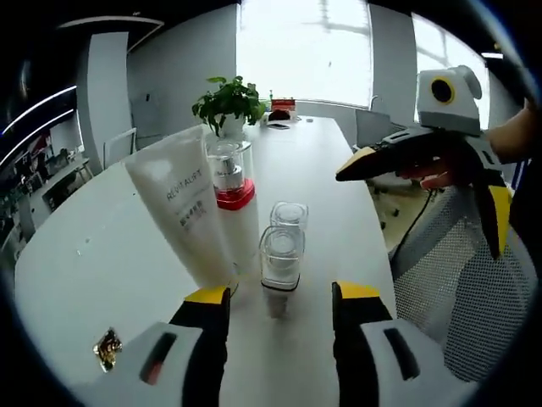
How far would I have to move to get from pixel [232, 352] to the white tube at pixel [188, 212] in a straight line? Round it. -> That's roughly 16 cm.
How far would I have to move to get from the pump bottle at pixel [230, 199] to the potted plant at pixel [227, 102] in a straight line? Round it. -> That's roughly 80 cm.
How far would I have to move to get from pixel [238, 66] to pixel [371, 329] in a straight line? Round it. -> That's roughly 275 cm.
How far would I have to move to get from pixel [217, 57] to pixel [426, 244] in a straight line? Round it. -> That's roughly 288 cm.
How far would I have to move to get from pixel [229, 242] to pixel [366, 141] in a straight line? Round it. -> That's roughly 161 cm.
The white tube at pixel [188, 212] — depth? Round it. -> I'd estimate 10 cm.
